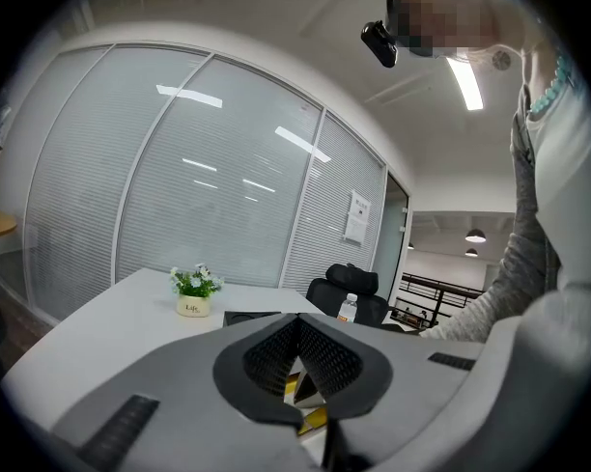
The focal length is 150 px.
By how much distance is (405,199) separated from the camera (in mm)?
2200

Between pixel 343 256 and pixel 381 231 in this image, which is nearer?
pixel 343 256

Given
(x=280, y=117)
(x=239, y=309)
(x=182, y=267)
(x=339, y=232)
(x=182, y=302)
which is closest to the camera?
(x=182, y=302)

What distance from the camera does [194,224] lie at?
779mm

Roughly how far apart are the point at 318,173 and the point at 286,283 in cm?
94.8

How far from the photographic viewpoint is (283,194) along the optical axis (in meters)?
1.044

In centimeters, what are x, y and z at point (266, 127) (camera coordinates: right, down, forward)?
(-22.1, -81.0, 93.7)

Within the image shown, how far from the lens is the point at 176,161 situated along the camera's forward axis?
0.686m

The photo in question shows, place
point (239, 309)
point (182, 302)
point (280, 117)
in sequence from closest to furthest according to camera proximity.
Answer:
point (182, 302) → point (239, 309) → point (280, 117)

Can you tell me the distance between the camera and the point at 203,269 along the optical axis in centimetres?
47.6

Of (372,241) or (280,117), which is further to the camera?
(372,241)

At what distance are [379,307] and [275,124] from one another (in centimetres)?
145.8

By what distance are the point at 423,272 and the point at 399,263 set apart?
3.304m

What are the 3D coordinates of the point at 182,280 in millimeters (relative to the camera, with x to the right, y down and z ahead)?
(-380, 148, 409)

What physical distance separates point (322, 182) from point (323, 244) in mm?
539

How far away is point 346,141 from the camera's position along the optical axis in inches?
52.73

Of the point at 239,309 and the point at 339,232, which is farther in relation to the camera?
the point at 339,232

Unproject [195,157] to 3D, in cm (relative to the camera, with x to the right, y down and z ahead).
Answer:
(-61.8, -48.7, 74.1)

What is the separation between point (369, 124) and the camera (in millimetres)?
1504

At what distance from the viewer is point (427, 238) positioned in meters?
3.792

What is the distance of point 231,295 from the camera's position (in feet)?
2.288

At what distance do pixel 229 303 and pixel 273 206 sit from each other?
685 millimetres

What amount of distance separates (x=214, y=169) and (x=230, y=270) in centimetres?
66.1
